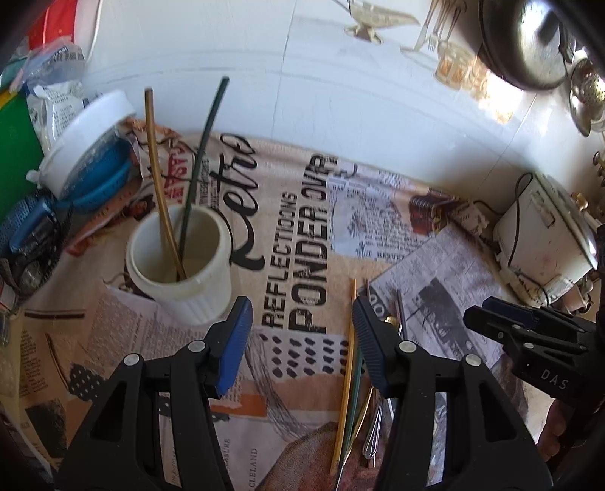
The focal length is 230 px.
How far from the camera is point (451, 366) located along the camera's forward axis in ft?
0.211

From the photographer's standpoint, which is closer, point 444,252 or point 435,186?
point 444,252

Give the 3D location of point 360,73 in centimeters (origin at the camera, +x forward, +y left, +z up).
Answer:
(25.5, -8.0, 23.8)

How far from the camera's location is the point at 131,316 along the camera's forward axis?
197 millimetres

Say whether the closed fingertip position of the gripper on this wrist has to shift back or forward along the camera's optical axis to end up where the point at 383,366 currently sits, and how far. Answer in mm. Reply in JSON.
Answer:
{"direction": "back", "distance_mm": 61}

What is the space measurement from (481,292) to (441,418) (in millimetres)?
232

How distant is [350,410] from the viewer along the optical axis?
18.6cm

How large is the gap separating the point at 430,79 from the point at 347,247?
28.9 cm

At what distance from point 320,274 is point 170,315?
18.1 centimetres

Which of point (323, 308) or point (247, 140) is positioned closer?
point (323, 308)

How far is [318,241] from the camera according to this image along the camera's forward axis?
31.1cm

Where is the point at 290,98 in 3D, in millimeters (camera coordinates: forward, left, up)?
(295, 18, 213)

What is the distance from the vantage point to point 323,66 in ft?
0.827

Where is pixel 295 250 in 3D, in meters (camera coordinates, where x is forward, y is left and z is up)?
(0.296, 0.009, -0.009)

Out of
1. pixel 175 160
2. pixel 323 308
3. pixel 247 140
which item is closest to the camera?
pixel 323 308

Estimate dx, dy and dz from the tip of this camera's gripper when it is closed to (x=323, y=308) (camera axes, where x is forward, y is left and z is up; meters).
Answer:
(0.125, -0.023, -0.039)

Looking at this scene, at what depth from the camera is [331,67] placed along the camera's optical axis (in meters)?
0.252

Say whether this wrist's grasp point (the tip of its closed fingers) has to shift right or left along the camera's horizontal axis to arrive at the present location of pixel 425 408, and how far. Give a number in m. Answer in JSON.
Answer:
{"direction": "right", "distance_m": 0.035}

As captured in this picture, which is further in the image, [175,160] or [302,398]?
[175,160]

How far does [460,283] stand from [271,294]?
0.991ft

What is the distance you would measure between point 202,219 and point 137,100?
12.28 inches

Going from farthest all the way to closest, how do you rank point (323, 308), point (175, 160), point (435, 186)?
point (435, 186)
point (175, 160)
point (323, 308)

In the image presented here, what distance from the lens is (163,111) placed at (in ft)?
0.967

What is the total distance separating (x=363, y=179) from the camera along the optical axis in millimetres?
368

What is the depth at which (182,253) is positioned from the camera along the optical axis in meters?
0.191

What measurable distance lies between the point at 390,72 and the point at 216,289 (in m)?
0.348

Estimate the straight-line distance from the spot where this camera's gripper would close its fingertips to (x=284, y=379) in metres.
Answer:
0.122
